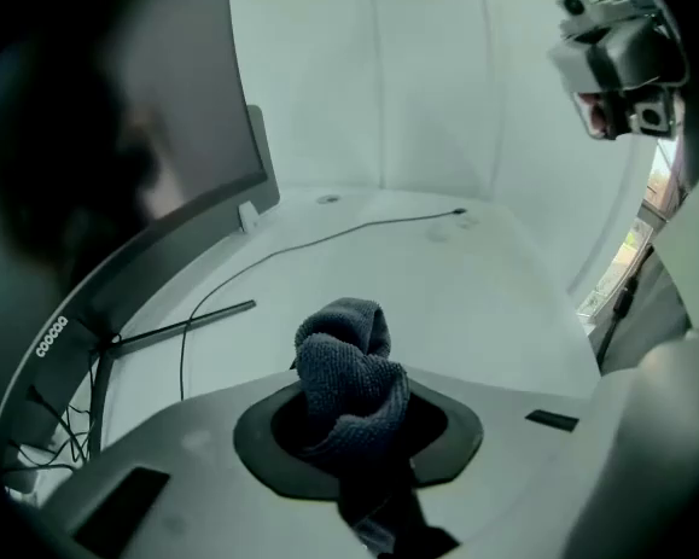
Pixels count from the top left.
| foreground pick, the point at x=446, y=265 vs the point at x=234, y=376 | The point at x=234, y=376. |
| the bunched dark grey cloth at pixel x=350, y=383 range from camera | 6.9 cm. |
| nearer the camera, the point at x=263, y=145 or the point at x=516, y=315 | The point at x=516, y=315. |
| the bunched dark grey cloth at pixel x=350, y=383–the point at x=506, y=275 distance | 27.2 cm. |
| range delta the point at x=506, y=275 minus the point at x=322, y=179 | -34.1 cm. |
